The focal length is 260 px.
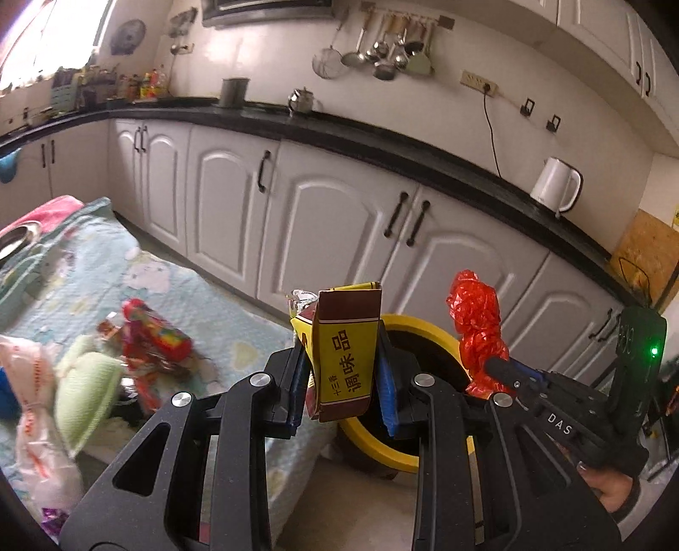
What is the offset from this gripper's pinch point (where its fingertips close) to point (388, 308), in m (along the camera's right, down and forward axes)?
(0.149, 0.083, 0.651)

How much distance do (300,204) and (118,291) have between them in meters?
0.549

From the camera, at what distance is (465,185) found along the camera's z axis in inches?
20.88

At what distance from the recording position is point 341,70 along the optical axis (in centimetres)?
95.2

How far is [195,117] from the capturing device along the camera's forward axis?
2.252 ft

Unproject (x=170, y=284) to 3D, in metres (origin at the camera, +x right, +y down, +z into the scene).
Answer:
(-0.222, 0.019, 0.293)

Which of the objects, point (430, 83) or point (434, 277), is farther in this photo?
point (430, 83)

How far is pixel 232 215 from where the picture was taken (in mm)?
832

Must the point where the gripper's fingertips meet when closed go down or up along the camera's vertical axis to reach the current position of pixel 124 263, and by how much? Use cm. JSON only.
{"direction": "up", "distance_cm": 4.4}

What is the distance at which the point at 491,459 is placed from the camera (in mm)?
47

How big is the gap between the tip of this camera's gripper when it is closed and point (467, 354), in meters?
0.138

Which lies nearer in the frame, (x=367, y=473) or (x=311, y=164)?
(x=367, y=473)

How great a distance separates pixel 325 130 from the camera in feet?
2.091

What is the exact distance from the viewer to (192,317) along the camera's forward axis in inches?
10.63

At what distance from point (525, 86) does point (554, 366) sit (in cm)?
114.8

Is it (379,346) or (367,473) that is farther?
(367,473)

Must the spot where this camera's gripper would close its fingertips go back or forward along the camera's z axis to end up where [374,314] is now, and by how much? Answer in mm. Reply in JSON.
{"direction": "back", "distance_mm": 37}

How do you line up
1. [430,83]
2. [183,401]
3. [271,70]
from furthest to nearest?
1. [271,70]
2. [430,83]
3. [183,401]

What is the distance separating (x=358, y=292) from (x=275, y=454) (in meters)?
0.182

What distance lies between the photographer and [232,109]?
2.900ft

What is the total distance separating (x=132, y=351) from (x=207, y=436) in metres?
0.189

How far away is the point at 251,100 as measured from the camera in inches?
45.69

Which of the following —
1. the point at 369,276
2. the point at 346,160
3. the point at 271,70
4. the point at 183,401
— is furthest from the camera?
the point at 271,70

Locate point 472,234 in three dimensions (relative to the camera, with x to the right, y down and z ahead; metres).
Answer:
(0.332, -0.088, 0.591)

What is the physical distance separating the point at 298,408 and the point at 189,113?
3.266ft

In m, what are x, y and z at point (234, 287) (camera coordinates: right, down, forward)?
(-0.421, 0.070, 0.996)

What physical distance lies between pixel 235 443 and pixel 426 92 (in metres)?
1.238
